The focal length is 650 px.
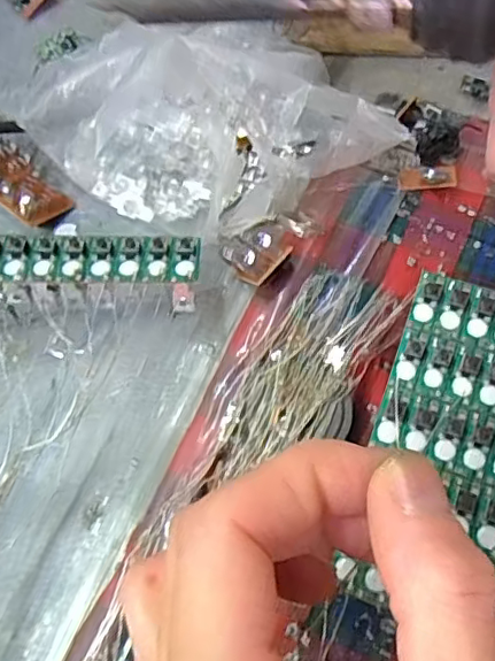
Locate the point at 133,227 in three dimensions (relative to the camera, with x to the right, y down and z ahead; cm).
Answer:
(-4.5, -4.1, 27.2)

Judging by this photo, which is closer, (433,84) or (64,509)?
(64,509)

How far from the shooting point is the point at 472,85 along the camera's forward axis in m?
0.265

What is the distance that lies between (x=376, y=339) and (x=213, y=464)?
6.9cm

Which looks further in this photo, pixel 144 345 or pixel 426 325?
pixel 144 345

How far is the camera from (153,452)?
0.231 m

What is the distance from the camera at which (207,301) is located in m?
0.254

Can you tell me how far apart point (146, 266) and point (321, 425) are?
0.082m

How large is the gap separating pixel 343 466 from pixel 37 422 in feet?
0.507

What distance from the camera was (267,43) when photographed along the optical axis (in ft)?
0.908

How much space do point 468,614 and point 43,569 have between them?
165mm

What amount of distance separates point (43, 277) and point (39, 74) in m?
0.118

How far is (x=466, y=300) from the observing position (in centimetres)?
21.5

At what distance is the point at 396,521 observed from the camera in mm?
109

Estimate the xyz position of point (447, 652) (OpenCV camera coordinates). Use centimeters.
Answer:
(3.1, 5.1, 9.7)

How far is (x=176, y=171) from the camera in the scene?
27.4 centimetres

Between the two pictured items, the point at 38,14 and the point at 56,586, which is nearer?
the point at 56,586

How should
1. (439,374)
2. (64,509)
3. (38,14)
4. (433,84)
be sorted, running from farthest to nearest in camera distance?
1. (38,14)
2. (433,84)
3. (64,509)
4. (439,374)

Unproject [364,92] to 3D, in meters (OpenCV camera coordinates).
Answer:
(0.052, -0.104, 0.283)

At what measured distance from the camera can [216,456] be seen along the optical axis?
0.212 metres

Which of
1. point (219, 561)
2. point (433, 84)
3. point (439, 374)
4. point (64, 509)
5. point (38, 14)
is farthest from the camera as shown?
point (38, 14)

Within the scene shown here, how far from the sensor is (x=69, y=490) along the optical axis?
233 mm

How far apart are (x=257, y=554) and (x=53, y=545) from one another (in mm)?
138
